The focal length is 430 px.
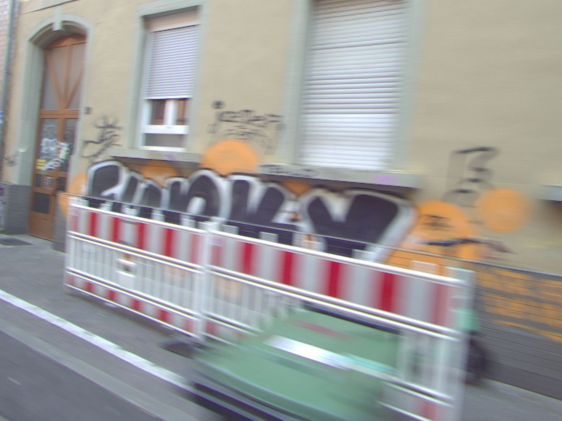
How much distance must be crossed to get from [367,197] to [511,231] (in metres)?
1.37

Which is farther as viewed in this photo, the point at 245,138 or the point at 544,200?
the point at 245,138

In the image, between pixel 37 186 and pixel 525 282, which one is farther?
pixel 37 186

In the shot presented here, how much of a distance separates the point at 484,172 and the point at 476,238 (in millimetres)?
586

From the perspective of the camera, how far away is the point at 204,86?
19.2 feet

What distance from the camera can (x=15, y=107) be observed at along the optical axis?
28.1ft

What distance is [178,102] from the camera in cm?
640

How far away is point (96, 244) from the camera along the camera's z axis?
456 cm

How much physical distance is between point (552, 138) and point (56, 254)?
275 inches

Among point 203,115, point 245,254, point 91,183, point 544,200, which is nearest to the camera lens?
point 245,254

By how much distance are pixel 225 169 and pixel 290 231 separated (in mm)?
1343

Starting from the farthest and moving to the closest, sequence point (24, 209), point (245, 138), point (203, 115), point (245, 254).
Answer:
point (24, 209)
point (203, 115)
point (245, 138)
point (245, 254)

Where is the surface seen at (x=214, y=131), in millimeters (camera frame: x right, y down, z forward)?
(-885, -1010, 5670)

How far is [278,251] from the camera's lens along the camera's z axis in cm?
332

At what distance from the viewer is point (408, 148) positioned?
14.4 ft

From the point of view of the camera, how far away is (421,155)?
430 cm

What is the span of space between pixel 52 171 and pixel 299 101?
559cm

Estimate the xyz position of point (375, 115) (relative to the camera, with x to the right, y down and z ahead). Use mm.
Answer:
(1048, -1014, 4775)

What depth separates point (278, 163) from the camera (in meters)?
5.19

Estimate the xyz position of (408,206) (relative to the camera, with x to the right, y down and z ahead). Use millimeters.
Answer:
(1286, -37, 4353)

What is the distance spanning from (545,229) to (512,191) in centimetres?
40

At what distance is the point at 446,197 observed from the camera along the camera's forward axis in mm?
4175

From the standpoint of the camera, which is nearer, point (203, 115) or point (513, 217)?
point (513, 217)
